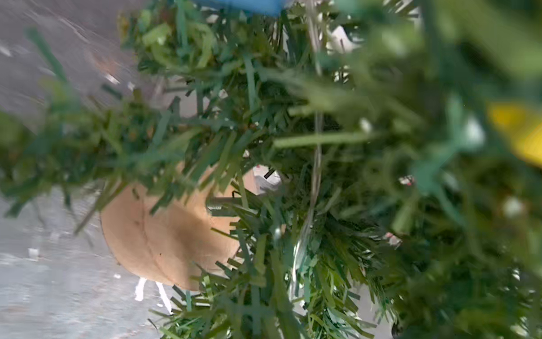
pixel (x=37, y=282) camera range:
16.0 cm
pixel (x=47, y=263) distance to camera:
16.5 cm
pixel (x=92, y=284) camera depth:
18.4 cm
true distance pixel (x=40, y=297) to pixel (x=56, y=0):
16.4 cm
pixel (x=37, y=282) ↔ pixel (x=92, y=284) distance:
3.1 cm
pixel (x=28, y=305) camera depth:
15.6 cm
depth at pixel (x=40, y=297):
16.1 cm
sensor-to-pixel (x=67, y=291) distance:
17.2 cm
